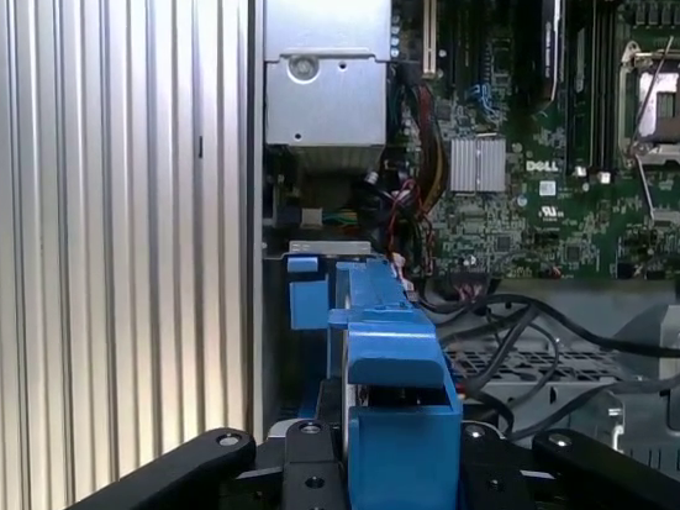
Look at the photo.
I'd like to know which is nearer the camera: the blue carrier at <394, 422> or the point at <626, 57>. the blue carrier at <394, 422>
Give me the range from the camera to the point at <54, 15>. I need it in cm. around 40.8 centimetres
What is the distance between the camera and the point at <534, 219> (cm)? around 40.1 centimetres
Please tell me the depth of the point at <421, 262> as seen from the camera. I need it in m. around 0.356 metres
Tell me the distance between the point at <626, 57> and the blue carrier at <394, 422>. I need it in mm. around 417 millimetres
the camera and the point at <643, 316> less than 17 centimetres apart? no
